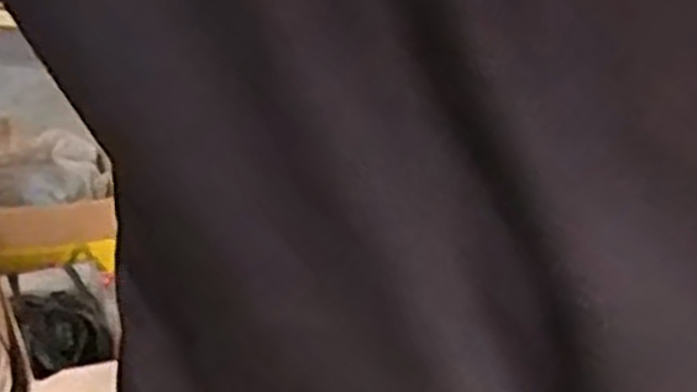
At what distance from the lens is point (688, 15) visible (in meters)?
0.20

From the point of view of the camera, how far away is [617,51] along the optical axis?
0.20 meters

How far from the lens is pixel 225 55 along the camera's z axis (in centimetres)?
19.5

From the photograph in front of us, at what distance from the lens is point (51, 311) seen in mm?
1805

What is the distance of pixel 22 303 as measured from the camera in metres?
1.81

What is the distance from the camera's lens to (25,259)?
186.6 cm

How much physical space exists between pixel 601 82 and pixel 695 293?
60mm

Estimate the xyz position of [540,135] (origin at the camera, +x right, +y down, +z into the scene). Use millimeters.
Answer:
(39, -13, 207)

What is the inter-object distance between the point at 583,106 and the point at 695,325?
6.8cm

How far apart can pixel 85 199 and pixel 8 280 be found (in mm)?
227

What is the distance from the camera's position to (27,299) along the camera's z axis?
1.82 m

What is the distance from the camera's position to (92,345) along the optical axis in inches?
69.62

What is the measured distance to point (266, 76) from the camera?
0.647 feet

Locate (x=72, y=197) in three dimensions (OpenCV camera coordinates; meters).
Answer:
(-0.568, 0.002, 1.933)

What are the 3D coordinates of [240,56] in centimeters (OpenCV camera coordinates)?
(-2.2, -2.8, 19.5)
